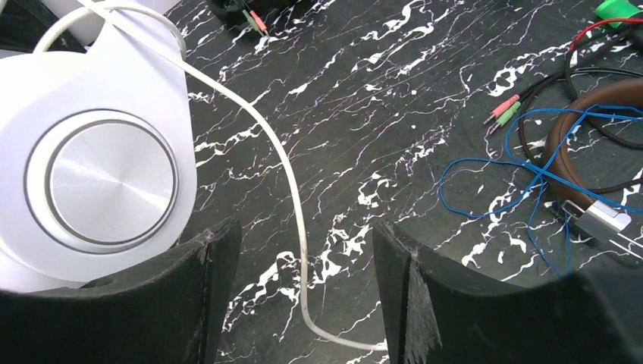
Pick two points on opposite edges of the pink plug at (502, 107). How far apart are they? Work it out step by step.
Real size ≈ 4.7 cm
Edge pixels: (484, 124), (516, 95)
Size in pixels = √((516 − 484)² + (124 − 95)²) = 43 px
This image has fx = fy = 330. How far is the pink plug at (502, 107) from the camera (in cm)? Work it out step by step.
Distance from the camera = focal length × real size / size in pixels = 330 × 4.7 / 43 = 36.1 cm
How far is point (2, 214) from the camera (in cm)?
9.5
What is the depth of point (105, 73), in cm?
11.2
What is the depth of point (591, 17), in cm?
36.7
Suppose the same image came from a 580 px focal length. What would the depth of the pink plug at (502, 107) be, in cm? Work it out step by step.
Distance from the camera = focal length × real size / size in pixels = 580 × 4.7 / 43 = 63.4 cm
